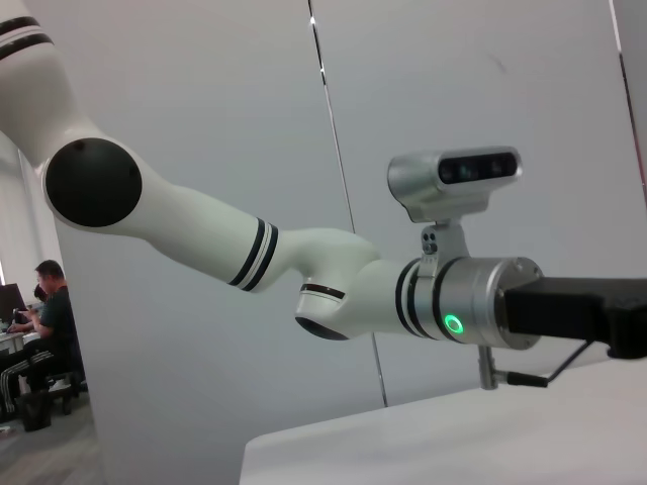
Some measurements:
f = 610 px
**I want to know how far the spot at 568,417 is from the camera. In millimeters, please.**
704 mm

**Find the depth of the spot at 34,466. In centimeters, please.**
270.1 cm

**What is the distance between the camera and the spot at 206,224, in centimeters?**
49.1 cm

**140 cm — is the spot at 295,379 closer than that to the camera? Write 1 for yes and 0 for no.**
1

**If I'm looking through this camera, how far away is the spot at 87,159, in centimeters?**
43.9 cm

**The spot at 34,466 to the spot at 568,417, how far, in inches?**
104.4 in

